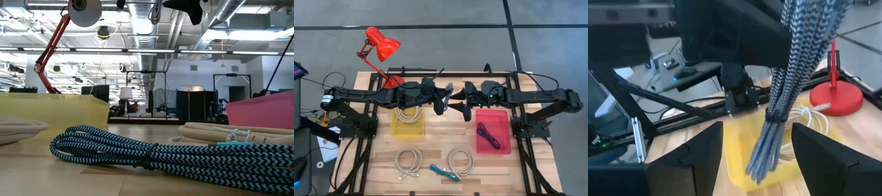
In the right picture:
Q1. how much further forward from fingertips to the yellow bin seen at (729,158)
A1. About 0.312 m along the axis.

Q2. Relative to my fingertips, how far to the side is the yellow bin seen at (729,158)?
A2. Something like 0.042 m left.

